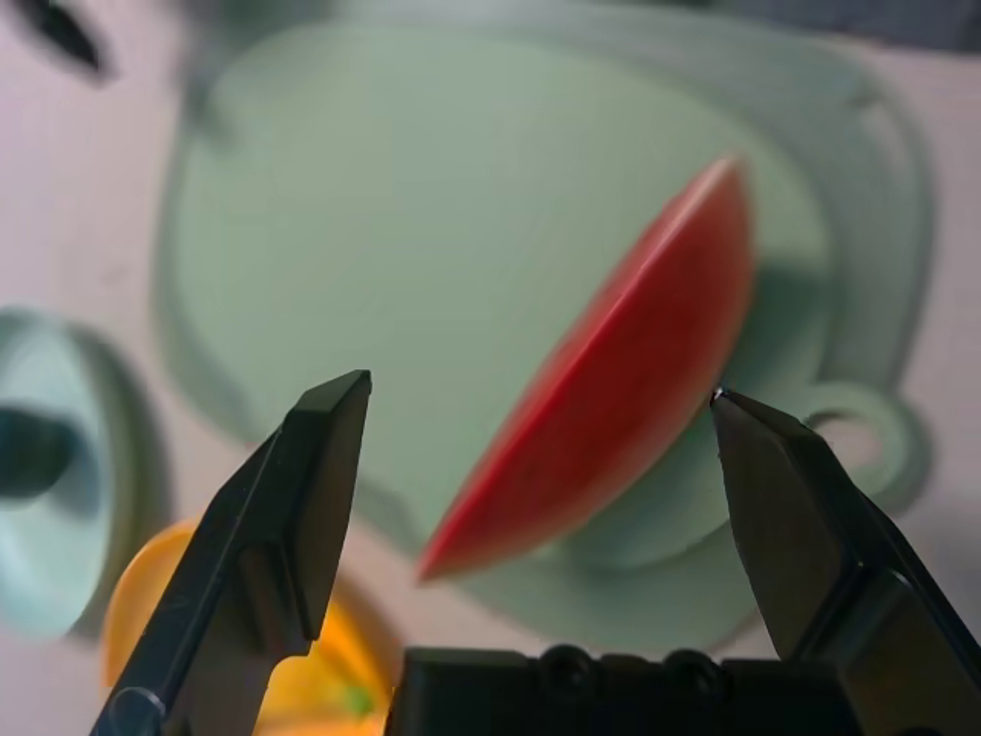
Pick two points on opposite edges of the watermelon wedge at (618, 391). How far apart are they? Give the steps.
Actual span ≈ 11.7 cm
Endpoints: (490, 563), (749, 217)
Span in pixels = sqrt((749 - 490)^2 + (563 - 217)^2) = 432 px
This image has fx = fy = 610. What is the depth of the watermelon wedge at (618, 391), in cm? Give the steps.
Distance = focal length * actual span / span in pixels = 610 * 11.7 / 432 = 16.5 cm
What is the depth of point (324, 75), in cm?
28.0
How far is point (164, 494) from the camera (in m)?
0.35
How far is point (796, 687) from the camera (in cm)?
6.0
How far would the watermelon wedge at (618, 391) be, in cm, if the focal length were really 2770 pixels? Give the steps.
Distance = focal length * actual span / span in pixels = 2770 * 11.7 / 432 = 75.0 cm
